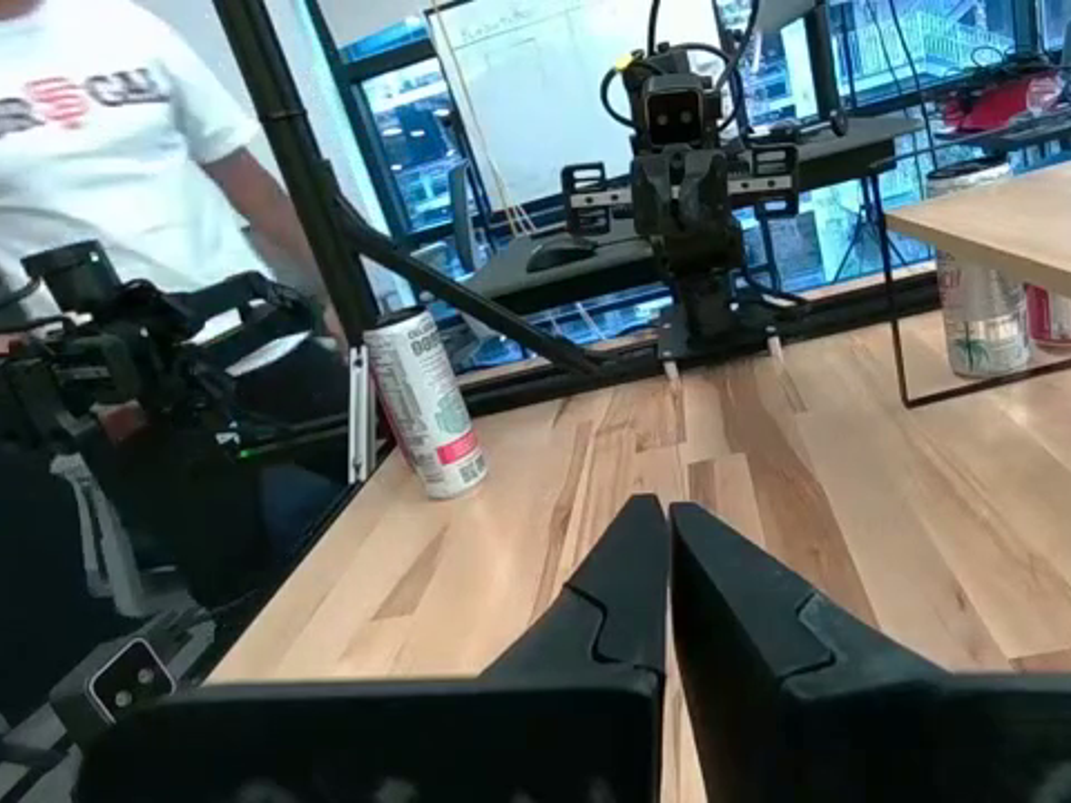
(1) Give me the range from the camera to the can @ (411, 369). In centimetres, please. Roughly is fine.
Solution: About 57 centimetres.
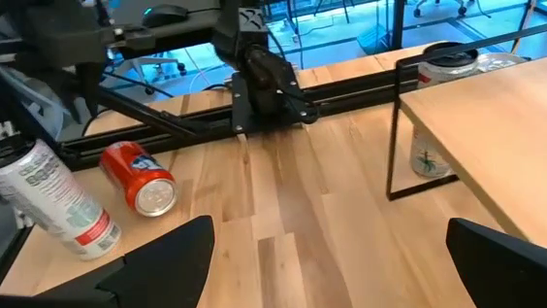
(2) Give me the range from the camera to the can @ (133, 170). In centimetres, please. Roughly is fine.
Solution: About 40 centimetres.
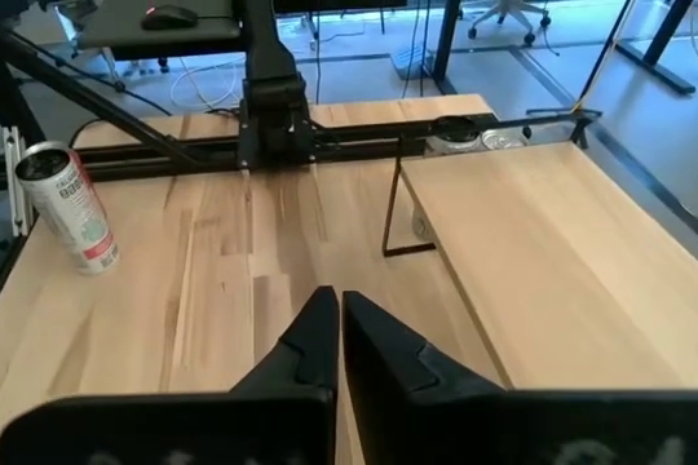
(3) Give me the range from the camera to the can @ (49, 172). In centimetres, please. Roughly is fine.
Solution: About 43 centimetres.
